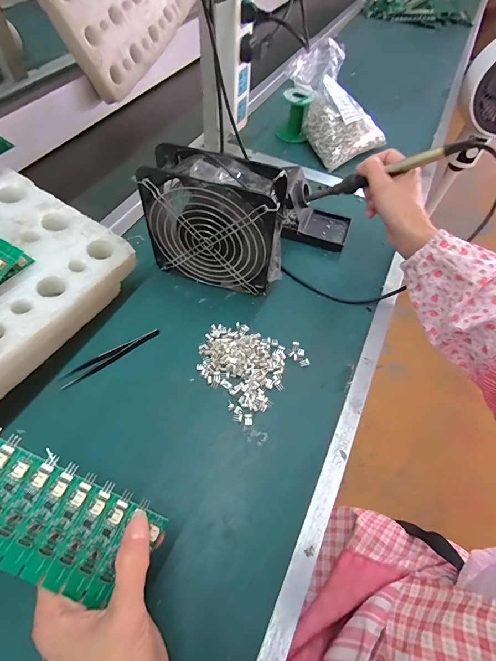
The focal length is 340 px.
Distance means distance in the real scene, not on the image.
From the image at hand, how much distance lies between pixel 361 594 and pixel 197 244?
42.0 cm

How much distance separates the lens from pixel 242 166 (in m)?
0.35

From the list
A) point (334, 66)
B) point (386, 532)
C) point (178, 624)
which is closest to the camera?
point (178, 624)

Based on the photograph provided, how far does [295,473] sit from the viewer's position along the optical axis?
1.081ft

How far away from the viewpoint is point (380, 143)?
0.63m

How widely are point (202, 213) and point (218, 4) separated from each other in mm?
311

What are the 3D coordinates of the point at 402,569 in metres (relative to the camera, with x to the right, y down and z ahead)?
(0.171, 0.265, 0.375)

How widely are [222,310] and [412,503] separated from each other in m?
1.02

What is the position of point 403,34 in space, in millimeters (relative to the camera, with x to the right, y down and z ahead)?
(496, -943, 1078)

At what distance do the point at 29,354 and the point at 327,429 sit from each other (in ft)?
0.99

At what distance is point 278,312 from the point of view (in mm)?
431

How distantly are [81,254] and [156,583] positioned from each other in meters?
0.32

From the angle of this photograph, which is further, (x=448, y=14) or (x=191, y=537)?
(x=448, y=14)

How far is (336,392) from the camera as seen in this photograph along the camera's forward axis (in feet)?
1.24

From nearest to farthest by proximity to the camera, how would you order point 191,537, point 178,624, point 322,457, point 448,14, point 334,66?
point 178,624, point 191,537, point 322,457, point 334,66, point 448,14

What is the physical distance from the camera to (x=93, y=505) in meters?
0.23

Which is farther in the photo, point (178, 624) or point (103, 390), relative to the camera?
point (103, 390)

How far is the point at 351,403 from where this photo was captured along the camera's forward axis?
36.6 cm

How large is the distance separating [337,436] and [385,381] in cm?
95.7

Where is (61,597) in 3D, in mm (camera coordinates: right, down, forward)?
(-119, 170, 215)

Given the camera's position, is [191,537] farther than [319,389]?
No

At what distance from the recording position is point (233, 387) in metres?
0.37

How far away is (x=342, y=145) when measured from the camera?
586 millimetres
